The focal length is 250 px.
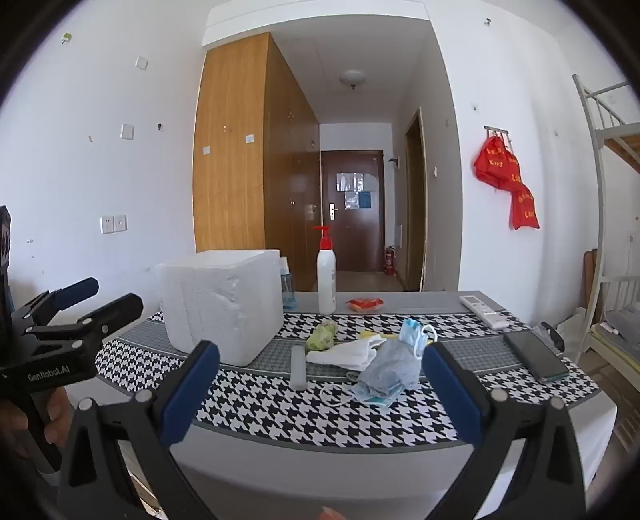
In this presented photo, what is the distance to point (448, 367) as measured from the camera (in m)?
0.08

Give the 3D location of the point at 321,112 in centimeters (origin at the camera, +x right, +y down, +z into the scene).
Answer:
(1.6, -242.0, 315.0)

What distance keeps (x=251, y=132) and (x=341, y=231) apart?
271.0 cm

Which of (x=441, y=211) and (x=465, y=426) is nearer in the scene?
(x=465, y=426)

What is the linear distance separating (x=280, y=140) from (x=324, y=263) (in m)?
1.70

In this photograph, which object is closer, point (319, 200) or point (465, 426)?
point (465, 426)

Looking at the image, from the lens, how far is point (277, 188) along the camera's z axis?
5.929 feet

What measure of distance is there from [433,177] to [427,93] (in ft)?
2.62

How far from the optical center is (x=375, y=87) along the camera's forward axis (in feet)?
7.47

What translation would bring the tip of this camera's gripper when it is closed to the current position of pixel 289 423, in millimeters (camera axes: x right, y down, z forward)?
(-36, 139, 115)

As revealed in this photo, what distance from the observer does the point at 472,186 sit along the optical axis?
1221mm

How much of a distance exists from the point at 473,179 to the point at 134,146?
6.660ft

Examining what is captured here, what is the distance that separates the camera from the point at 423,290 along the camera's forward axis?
219.4 centimetres

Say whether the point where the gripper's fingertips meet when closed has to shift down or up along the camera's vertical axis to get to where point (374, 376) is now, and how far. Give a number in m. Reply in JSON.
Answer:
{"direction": "down", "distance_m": 0.092}

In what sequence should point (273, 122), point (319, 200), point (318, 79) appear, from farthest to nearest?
point (319, 200) → point (318, 79) → point (273, 122)

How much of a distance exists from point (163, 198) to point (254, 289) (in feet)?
4.57

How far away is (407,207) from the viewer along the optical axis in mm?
2842

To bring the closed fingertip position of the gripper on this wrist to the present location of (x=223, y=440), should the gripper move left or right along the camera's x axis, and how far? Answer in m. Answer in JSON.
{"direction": "left", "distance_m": 0.108}

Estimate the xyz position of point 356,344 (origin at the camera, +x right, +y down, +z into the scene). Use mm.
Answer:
(53, 106, 348)

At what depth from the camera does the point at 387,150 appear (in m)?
3.60

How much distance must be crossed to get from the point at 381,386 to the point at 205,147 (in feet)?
6.18

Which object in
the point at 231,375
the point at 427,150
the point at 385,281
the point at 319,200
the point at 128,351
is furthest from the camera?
the point at 319,200

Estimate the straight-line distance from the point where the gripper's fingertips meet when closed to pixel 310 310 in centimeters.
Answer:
46.7

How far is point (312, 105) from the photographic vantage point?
113.66 inches

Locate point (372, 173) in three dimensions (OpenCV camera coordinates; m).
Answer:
(0.855, -1.613, 3.727)

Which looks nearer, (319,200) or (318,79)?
(318,79)

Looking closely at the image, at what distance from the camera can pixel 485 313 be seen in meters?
0.46
